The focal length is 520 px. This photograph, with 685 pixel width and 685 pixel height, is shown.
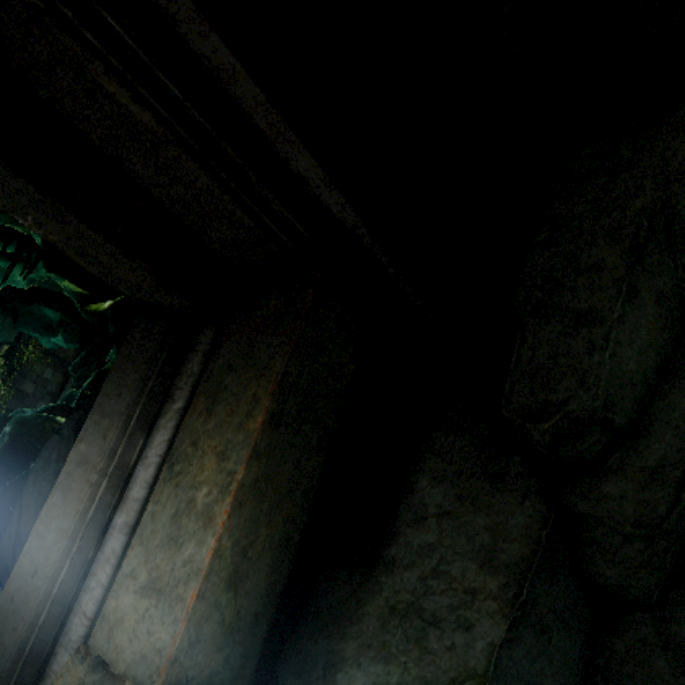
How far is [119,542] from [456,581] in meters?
2.05

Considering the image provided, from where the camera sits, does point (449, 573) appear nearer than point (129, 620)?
No

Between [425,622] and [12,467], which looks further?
[12,467]

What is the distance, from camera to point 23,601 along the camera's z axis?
2969 millimetres

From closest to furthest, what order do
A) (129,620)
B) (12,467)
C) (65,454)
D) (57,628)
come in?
(129,620)
(57,628)
(65,454)
(12,467)

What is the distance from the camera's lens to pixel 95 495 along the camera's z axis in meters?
3.22

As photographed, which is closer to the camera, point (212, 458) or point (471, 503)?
point (212, 458)

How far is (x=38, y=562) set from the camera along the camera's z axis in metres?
3.09

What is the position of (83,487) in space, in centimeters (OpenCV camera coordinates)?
(-173, 97, 323)

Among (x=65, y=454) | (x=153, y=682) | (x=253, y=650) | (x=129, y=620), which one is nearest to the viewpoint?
(x=153, y=682)

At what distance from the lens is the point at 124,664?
2.17 metres

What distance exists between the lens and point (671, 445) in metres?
3.02

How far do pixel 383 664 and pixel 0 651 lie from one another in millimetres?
2348

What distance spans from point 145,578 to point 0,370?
36377mm

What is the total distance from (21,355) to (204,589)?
37.8 meters

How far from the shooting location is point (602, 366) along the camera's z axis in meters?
2.92

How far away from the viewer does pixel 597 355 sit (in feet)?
9.66

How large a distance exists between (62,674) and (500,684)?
2241mm

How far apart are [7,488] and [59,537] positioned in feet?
32.0

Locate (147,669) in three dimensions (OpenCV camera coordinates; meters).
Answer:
(-0.86, 1.45, 2.09)

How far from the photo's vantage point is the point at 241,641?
7.87 feet

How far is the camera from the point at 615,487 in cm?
311

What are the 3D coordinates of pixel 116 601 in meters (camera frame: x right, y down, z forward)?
(-1.14, 1.31, 2.41)
